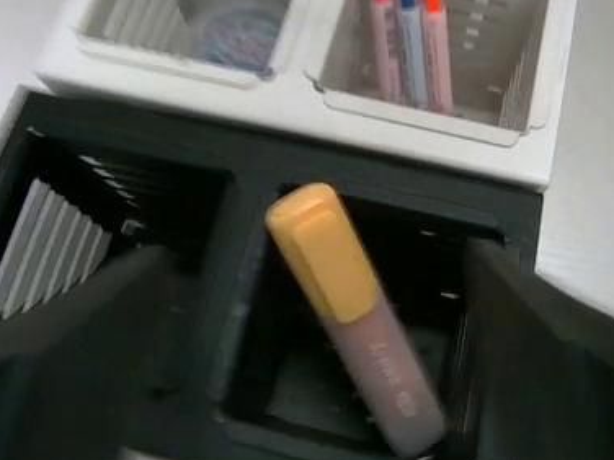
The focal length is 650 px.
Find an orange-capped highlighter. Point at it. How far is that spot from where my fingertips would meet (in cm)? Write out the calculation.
Where the fingertips would meet: at (316, 257), depth: about 14.9 cm
Orange-capped highlighter: at (309, 222), depth: about 20.4 cm
Ahead = object depth - fingertip depth = 20.4 - 14.9 = 5.5 cm
Right of the fingertips: about -0.4 cm
Down from the fingertips: about -0.4 cm
Total distance = sqrt(ahead^2 + right^2 + down^2) = sqrt(5.5^2 + (-0.4)^2 + (-0.4)^2) = 5.5 cm
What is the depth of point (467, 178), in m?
0.217
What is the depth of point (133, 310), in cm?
12.5
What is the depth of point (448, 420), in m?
0.240
